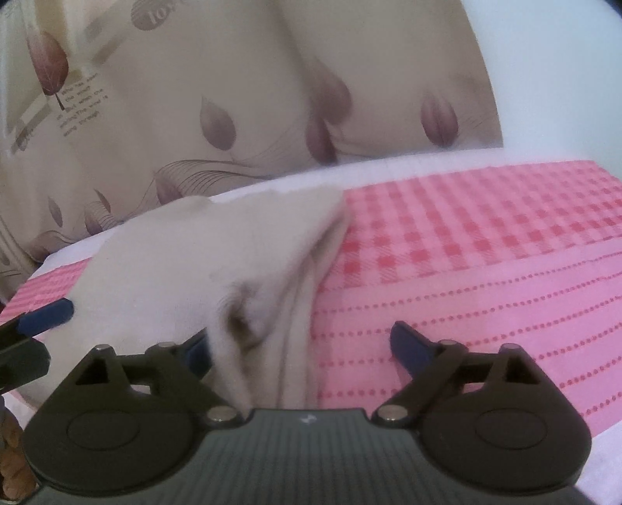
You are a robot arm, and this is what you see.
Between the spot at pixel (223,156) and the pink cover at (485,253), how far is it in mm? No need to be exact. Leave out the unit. 374
